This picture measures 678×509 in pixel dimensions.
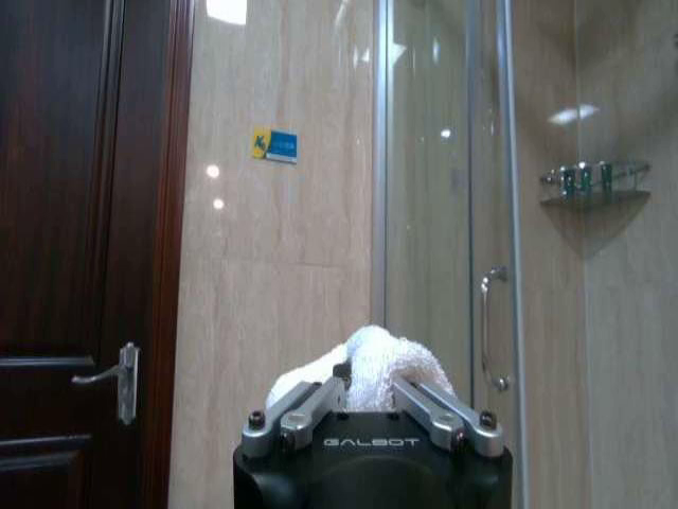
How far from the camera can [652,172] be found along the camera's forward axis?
1.062 metres

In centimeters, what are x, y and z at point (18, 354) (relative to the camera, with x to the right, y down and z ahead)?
(-74.6, 16.2, 80.4)

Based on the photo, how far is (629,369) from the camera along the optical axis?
1078 mm

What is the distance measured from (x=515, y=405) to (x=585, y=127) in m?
1.100

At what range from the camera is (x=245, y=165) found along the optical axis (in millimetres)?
897

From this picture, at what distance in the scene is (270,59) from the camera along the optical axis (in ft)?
3.082

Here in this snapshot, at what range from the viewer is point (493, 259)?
59.7 cm

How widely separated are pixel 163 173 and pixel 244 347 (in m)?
0.370

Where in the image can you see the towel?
[371,366]

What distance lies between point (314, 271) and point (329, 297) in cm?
6.8

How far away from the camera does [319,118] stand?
968mm

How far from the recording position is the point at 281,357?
884 mm

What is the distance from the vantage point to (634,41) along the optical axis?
1.124m

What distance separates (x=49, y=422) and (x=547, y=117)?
165.1 cm

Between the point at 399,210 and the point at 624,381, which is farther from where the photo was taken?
the point at 624,381

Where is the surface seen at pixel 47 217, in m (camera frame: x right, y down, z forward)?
(-0.711, -0.081, 0.838)

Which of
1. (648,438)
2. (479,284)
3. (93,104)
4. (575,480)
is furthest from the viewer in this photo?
(575,480)

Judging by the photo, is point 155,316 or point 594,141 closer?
point 155,316
